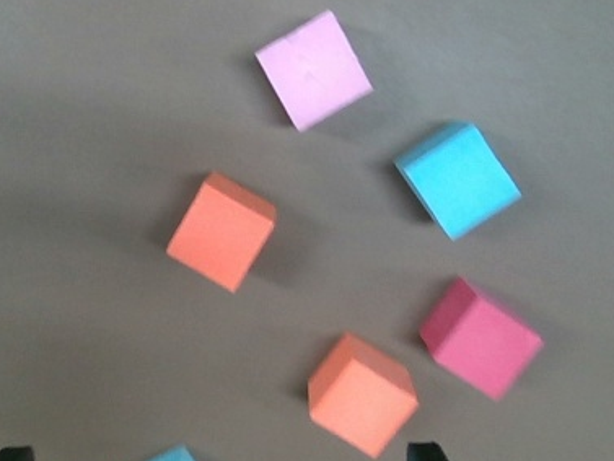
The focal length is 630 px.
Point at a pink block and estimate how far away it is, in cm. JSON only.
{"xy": [473, 334], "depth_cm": 46.8}
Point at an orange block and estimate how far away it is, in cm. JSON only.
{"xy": [225, 227], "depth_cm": 46.1}
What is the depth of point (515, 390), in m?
0.54
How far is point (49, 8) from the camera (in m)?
0.49
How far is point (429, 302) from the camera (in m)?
0.53
